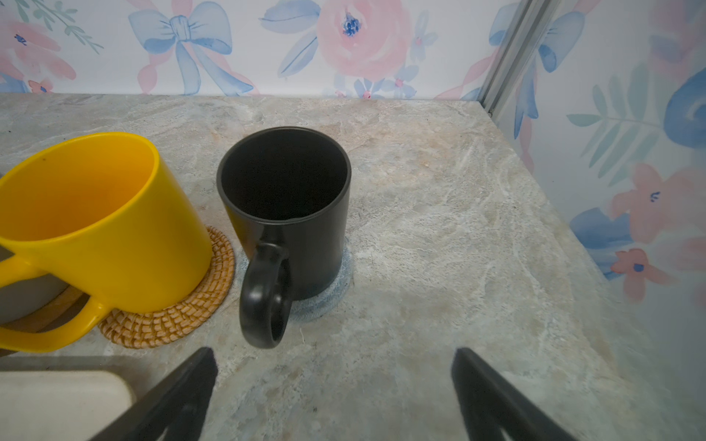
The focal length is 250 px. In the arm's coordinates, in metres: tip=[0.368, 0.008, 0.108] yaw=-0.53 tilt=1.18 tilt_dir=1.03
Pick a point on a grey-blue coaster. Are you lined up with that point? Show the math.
Grey-blue coaster: pixel (332, 294)
Going straight down, the gripper lands at: (327, 398)
Error right in the picture ≈ 0.003 m
Error up in the picture ≈ 0.066 m
Picture right, in the arm's axes = (cos(yaw), sin(yaw)) = (cos(-0.53), sin(-0.53)) = (0.863, -0.506)
Picture up, in the arm's axes = (-sin(yaw), cos(yaw)) = (0.506, 0.863)
Move = error right × picture right + error up × picture up = 0.003 × (0.863, -0.506) + 0.066 × (0.506, 0.863) = (0.036, 0.055) m
New position = tip + move = (0.368, 0.008) + (0.036, 0.055) = (0.404, 0.063) m
Length of the move = √(0.036² + 0.055²) = 0.066 m
Lined up (within 0.02 m)? 0.066 ≥ 0.02, so no
